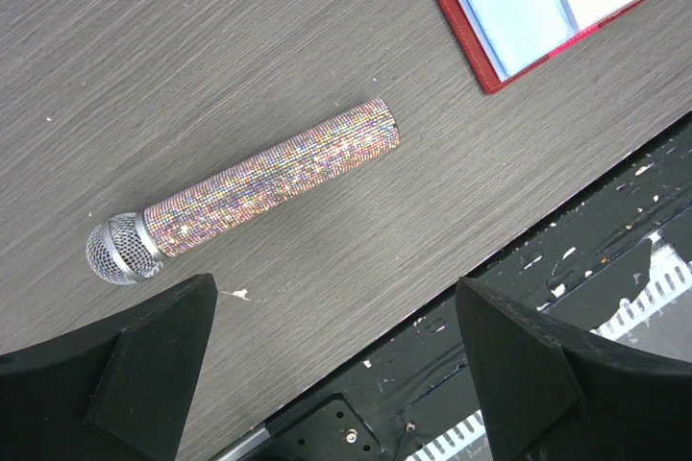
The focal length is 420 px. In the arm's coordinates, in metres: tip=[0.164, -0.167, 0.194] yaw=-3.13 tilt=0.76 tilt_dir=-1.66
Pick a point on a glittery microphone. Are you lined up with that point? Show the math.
Glittery microphone: pixel (136, 239)
Where the gripper would land if lowered straight down: (314, 228)
Error right in the image ~ -0.119 m
Error up in the image ~ -0.002 m
Image right, in the arm's axes = (cos(yaw), sin(yaw)) = (cos(-3.13), sin(-3.13)) = (-1.000, -0.012)
Image up, in the arm's axes = (-sin(yaw), cos(yaw)) = (0.012, -1.000)
Move = error right * image right + error up * image up = -0.119 * (-1.000, -0.012) + (-0.002) * (0.012, -1.000) = (0.119, 0.003) m
New position = tip + move = (0.164, -0.167) + (0.119, 0.003) = (0.283, -0.164) m
Distance to move = sqrt(0.119**2 + 0.003**2) = 0.119 m
Lined up (within 0.02 m)? 0.119 >= 0.02, so no
